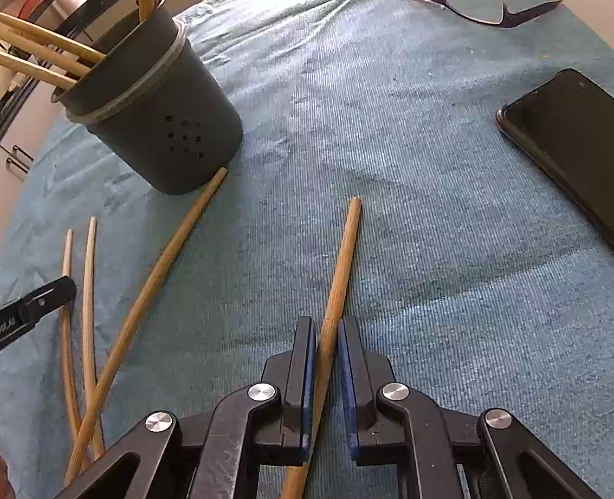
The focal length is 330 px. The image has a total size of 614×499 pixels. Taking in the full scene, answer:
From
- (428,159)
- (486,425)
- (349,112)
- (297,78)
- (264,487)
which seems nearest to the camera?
(486,425)

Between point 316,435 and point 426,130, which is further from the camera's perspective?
point 426,130

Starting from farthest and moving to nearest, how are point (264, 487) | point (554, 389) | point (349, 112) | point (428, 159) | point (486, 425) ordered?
1. point (349, 112)
2. point (428, 159)
3. point (264, 487)
4. point (554, 389)
5. point (486, 425)

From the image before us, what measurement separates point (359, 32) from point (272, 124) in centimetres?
10.7

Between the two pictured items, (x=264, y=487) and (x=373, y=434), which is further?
(x=264, y=487)

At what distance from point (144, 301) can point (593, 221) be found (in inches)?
8.75

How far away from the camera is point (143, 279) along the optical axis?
0.180 m

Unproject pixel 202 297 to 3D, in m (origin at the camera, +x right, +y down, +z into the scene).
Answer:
(-0.052, 0.024, 0.160)

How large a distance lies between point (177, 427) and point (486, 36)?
0.859ft

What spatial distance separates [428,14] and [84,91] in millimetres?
239

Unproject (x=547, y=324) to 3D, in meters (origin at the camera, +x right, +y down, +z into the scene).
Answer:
(0.090, 0.029, 0.099)

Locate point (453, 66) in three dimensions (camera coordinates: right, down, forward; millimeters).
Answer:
(88, -112, 166)

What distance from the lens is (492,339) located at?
0.347 ft

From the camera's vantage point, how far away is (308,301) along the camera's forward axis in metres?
0.140

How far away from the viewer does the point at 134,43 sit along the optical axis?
0.114 m

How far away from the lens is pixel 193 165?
0.180 metres

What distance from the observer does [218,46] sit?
0.913 feet

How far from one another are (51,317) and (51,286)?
0.046 meters

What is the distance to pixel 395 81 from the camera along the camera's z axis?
177 millimetres

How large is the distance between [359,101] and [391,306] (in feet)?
0.395

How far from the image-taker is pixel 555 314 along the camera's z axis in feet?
0.325

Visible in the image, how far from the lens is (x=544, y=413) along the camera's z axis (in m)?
0.086

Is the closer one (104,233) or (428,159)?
(428,159)
